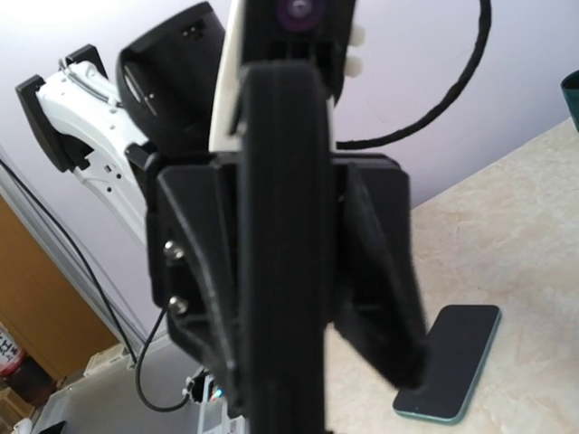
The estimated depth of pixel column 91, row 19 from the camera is 63.4 cm.
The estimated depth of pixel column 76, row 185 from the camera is 72.8 cm.
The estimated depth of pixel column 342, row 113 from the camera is 73.0 cm.
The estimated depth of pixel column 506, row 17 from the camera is 69.3 cm.
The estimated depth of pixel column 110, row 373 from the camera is 80.3 cm.
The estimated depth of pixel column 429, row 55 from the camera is 70.7 cm.
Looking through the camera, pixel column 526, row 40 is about 70.9 cm away.
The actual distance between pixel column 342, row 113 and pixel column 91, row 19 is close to 41.7 cm.
